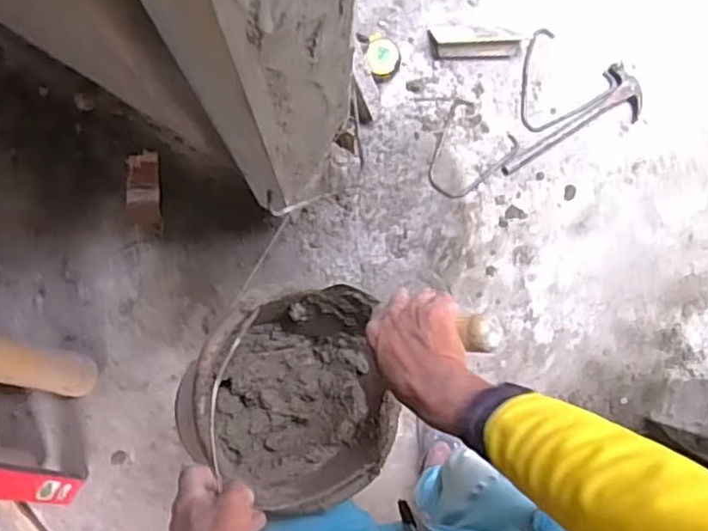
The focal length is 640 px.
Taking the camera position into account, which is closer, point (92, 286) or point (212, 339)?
point (212, 339)

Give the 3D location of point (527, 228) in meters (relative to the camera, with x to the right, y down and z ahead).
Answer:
(0.355, -0.070, 1.308)

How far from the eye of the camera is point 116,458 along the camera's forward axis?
1240mm

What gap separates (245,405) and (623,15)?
1.14m

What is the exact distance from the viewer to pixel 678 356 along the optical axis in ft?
4.16

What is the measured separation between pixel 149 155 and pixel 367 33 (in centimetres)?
49.4

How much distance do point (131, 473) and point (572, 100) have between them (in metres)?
1.16

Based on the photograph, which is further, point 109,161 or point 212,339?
point 109,161

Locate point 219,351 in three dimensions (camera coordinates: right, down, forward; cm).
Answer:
(-12.2, 8.1, 57.9)

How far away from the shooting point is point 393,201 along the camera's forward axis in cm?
131.3

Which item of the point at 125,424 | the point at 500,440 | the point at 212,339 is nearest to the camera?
the point at 500,440

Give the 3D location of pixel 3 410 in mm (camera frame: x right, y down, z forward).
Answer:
(-679, 285, 1229)

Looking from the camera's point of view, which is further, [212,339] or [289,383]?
[289,383]

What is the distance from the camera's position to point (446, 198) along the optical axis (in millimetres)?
1315

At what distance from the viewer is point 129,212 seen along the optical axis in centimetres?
128.3

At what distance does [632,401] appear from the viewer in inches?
49.63

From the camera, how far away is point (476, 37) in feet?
4.32

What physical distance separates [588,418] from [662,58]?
1.15 meters

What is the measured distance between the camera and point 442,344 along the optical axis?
0.52m

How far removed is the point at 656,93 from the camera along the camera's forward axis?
1319 mm

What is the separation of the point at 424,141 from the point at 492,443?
95.6cm

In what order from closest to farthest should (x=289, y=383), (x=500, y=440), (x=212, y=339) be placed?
(x=500, y=440) < (x=212, y=339) < (x=289, y=383)

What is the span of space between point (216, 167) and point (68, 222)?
31.4 centimetres
